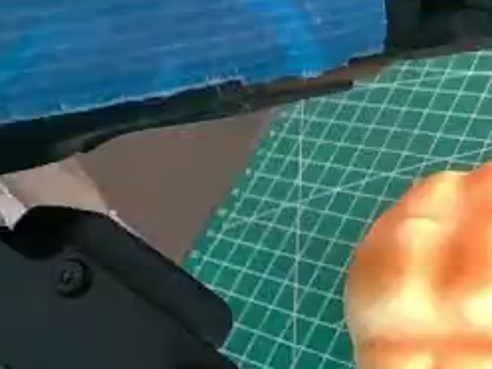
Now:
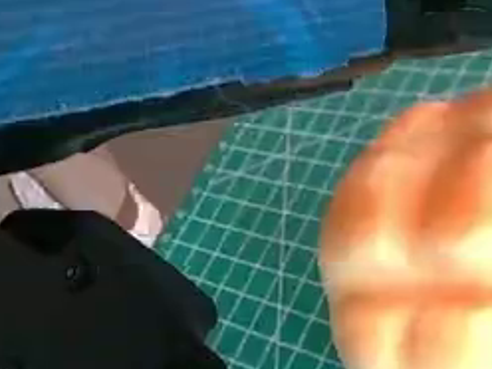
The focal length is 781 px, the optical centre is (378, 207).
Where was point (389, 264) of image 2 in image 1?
[414, 316]
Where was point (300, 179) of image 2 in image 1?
[312, 228]
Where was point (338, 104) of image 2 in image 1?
[347, 159]
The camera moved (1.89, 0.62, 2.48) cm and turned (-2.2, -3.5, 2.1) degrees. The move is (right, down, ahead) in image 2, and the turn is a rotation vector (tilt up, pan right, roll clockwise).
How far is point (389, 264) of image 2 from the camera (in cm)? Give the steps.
Same point in image 1: (414, 316)
Lens distortion: small
Without the rotation = (414, 316) rotated by (2.2, 3.5, -2.1) degrees = (465, 284)
Parallax in x = 465 − 389 = 76 px
Pixels from centre = 465 − 378 = 87 px
Depth = (focal length × move right − pixels from centre × move ahead) / parallax = (781 × 1.89 − 87 × 2.48) / 76 = (1476.09 − 215.76) / 76 = 1260.33 / 76 = 16.6 cm
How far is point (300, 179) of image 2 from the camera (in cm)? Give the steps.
Same point in image 1: (312, 228)
Lens distortion: small
Without the rotation = (312, 228) rotated by (2.2, 3.5, -2.1) degrees = (360, 200)
Parallax in x = 360 − 300 = 60 px
Pixels from centre = 360 − 378 = -18 px
Depth = (focal length × move right − pixels from centre × move ahead) / parallax = (781 × 1.89 − (-18) × 2.48) / 60 = (1476.09 − (-44.64)) / 60 = 1520.73 / 60 = 25.3 cm
